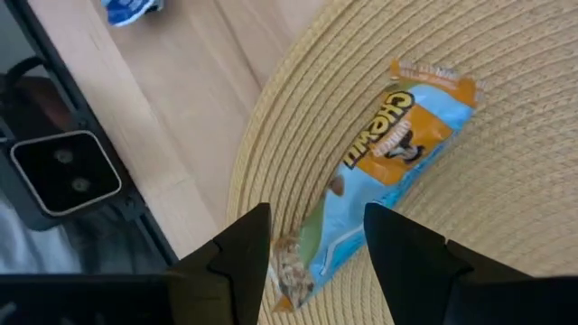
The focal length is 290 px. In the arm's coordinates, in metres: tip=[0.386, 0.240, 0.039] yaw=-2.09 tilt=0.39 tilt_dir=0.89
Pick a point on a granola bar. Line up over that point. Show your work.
Granola bar: at (379, 171)
Going straight down, the gripper lands at: (330, 196)
Error right in the image: about 0.019 m
Error up in the image: about 0.012 m
Image right, in the arm's axes = (cos(yaw), sin(yaw)) = (cos(-2.09), sin(-2.09)) = (-0.496, -0.868)
Image up, in the arm's axes = (-sin(yaw), cos(yaw)) = (0.868, -0.496)
Move = error right * image right + error up * image up = 0.019 * (-0.496, -0.868) + 0.012 * (0.868, -0.496) = (0.001, -0.022) m
Goal = tip + move = (0.386, 0.240) + (0.001, -0.022) = (0.387, 0.218) m
Distance to move = sqrt(0.001^2 + (-0.022)^2) = 0.022 m
Lined up to begin with (within 0.02 m)? 0.022 >= 0.02, so no
